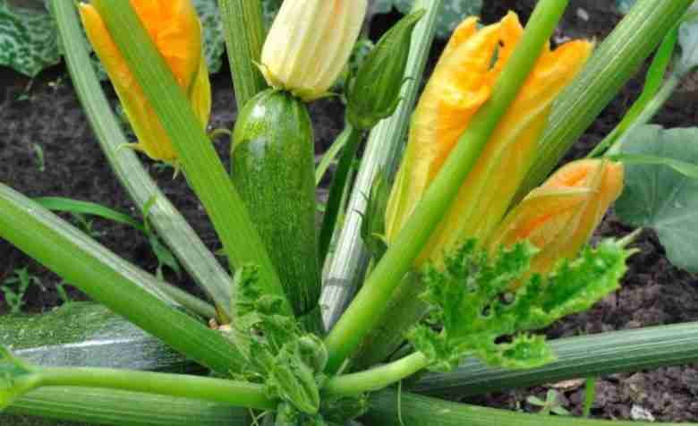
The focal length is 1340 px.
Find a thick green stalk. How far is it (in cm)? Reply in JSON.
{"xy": [157, 385], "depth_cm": 62.2}
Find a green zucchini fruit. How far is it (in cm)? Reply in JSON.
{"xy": [281, 189], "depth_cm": 74.3}
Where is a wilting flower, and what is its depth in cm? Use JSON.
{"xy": [455, 116], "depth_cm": 65.6}
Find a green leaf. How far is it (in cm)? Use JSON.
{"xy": [506, 310], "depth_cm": 59.9}
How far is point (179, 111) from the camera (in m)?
0.69
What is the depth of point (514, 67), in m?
0.64
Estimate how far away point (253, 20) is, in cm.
76.8
